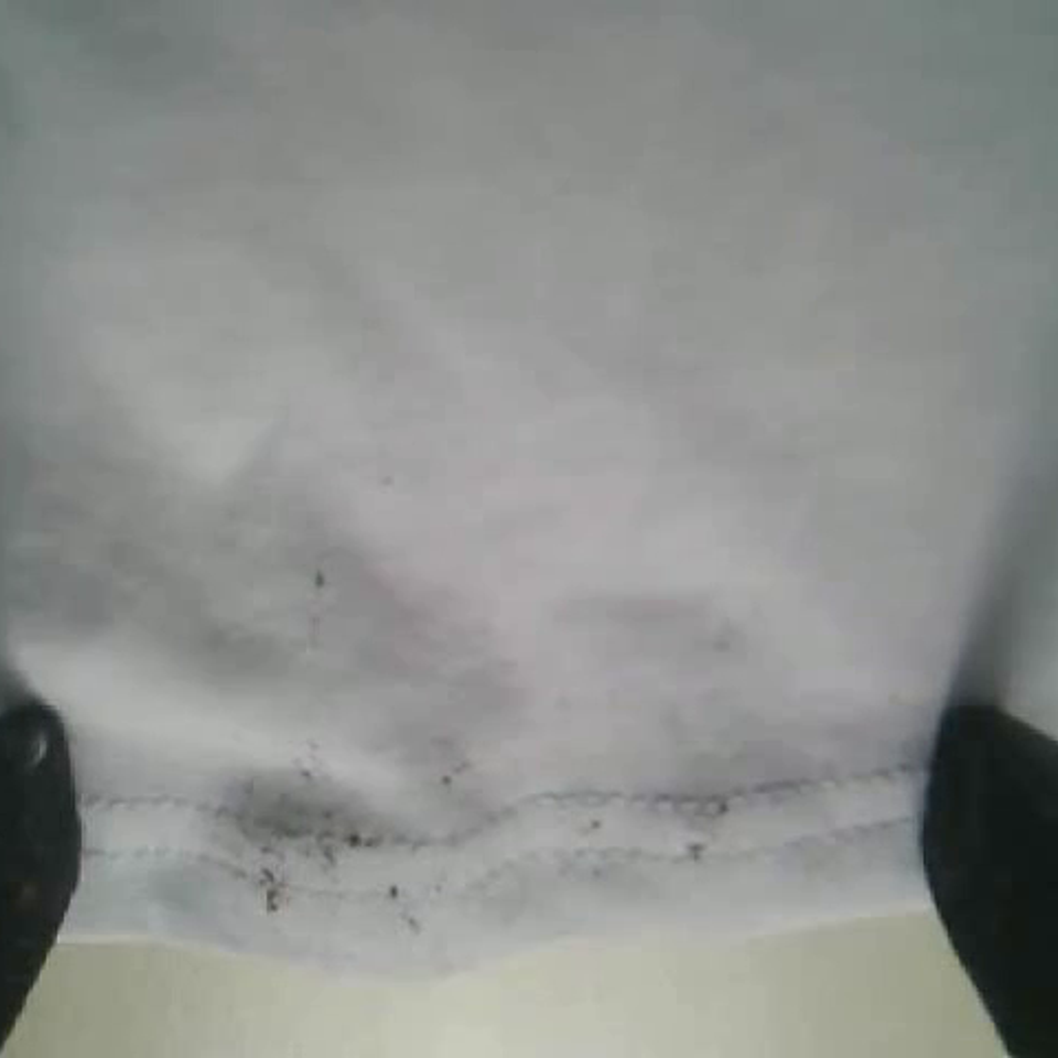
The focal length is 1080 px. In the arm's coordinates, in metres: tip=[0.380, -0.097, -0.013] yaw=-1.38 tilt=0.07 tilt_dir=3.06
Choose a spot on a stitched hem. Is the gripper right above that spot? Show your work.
Stitched hem: at (503, 849)
Where the gripper would land: (511, 778)
Gap right in the picture ~ -0.001 m
Gap up in the picture ~ -0.009 m
Picture right, in the arm's axes = (cos(yaw), sin(yaw)) = (cos(-1.38), sin(-1.38)) = (0.190, -0.982)
Picture up, in the arm's axes = (-sin(yaw), cos(yaw)) = (0.982, 0.190)
Move = gap right * picture right + gap up * picture up = -0.001 * (0.190, -0.982) + (-0.009) * (0.982, 0.190) = (-0.009, -0.001) m
Goal = tip + move = (0.380, -0.097) + (-0.009, -0.001) = (0.371, -0.098) m
Distance to move = sqrt((-0.009)**2 + (-0.001)**2) = 0.009 m
Lined up (within 0.02 m)? 0.009 < 0.02, so yes
